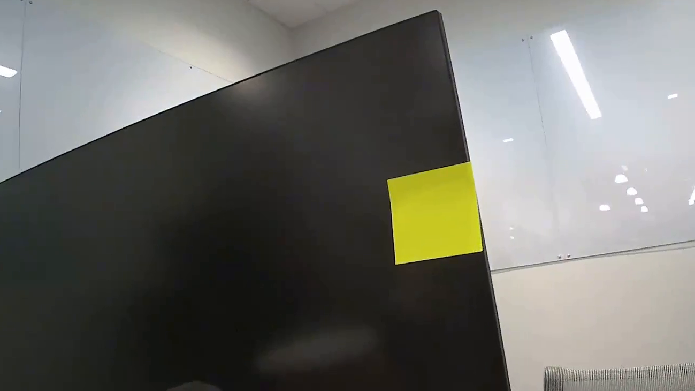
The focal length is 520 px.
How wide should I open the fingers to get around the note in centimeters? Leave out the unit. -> 7.5
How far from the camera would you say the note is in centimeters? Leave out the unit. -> 43.9
